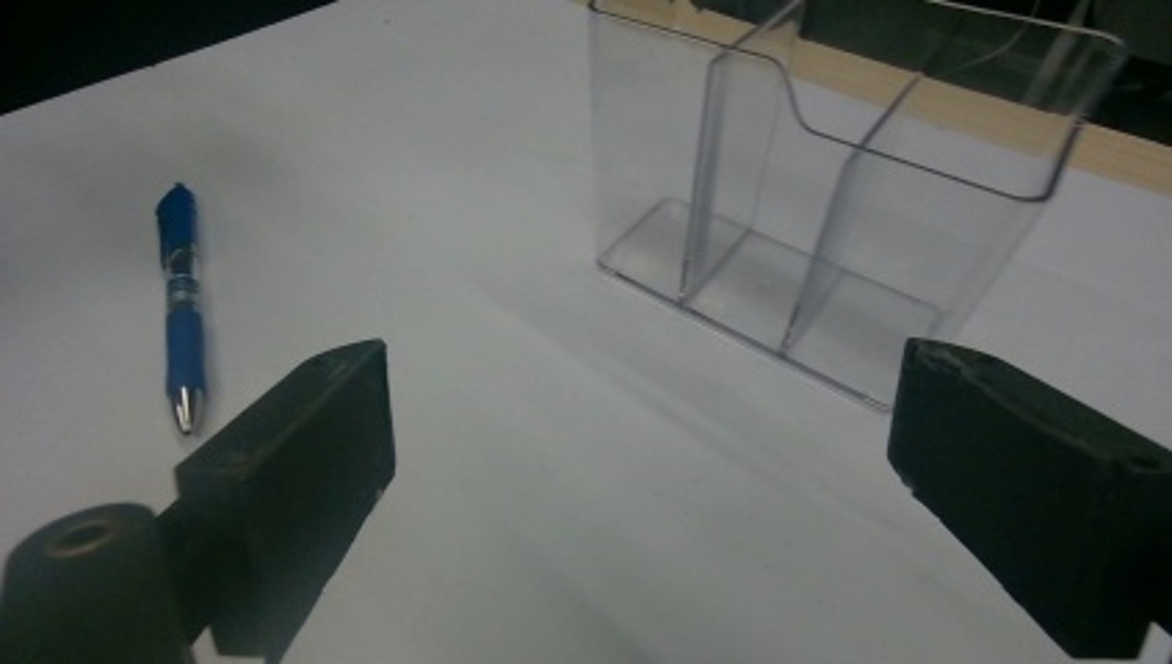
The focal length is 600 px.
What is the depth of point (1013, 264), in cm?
23.9
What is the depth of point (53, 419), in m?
0.203
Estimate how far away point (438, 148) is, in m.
0.310
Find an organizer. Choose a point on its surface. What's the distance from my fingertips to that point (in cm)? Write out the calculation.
Where the fingertips would meet: pixel (632, 366), depth ≈ 11.2 cm
Organizer: pixel (827, 178), depth ≈ 15.6 cm
Forward = object depth - fingertip depth = 15.6 - 11.2 = 4.4 cm
Right of the fingertips ≈ 5.5 cm
Down from the fingertips ≈ -4.6 cm
Straight-line distance = sqrt(forward^2 + right^2 + down^2) = sqrt(4.4^2 + 5.5^2 + (-4.6)^2) = 8.4 cm
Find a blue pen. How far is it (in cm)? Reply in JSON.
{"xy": [178, 206], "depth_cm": 26.5}
